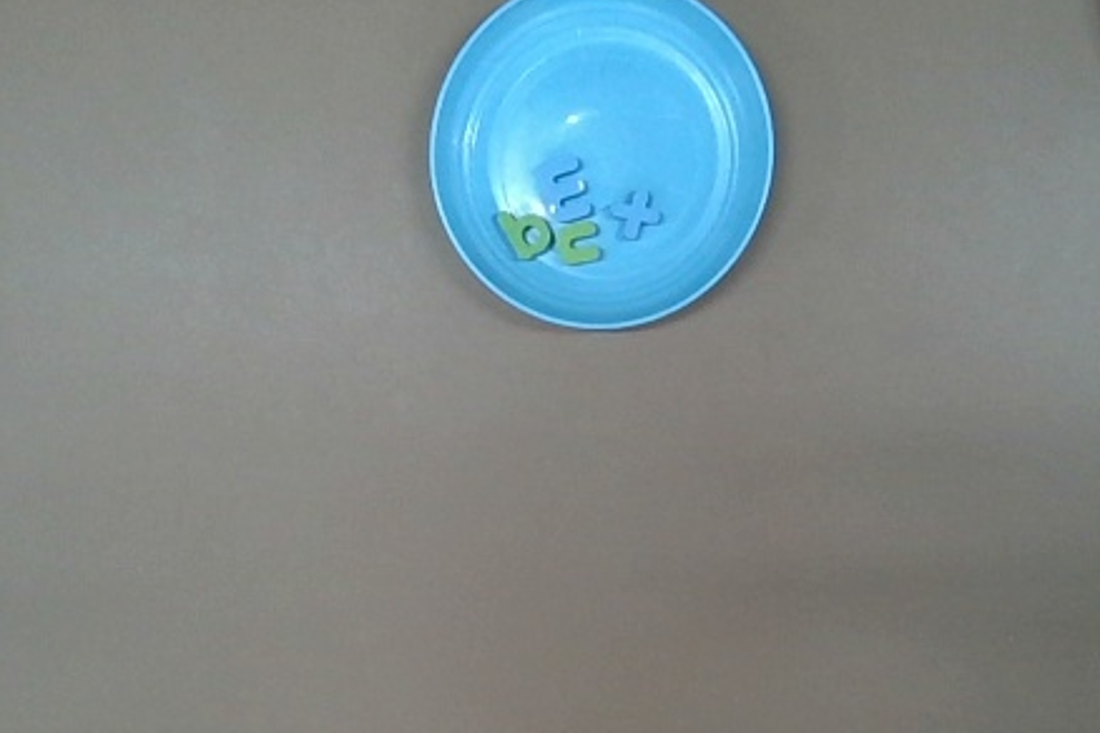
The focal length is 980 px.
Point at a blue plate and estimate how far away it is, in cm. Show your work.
Pixel: (603, 129)
Endpoints: (430, 150), (772, 150)
Apparent size = 772 - 430 = 342 px
Actual size: about 19.9 cm
Depth = focal length * actual size / apparent size = 980 * 19.9 / 342 = 57.0 cm
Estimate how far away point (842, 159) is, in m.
0.581
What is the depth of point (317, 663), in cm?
65.2
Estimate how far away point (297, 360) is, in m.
0.617
